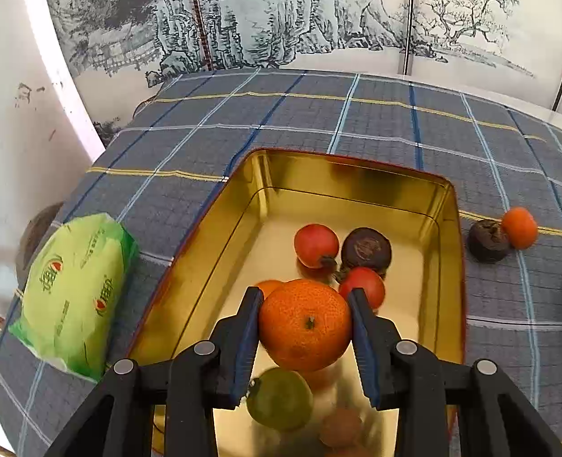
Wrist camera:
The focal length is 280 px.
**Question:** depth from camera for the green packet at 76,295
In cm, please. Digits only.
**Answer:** 16.7

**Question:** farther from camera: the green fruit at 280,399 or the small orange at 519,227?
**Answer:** small orange

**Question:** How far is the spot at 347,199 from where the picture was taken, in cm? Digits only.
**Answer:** 25.1

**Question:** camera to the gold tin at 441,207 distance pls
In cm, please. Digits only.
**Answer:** 20.5

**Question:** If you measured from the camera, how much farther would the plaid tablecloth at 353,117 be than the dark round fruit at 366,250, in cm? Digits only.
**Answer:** 16.5

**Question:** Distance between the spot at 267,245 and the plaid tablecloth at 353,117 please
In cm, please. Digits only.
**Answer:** 23.6

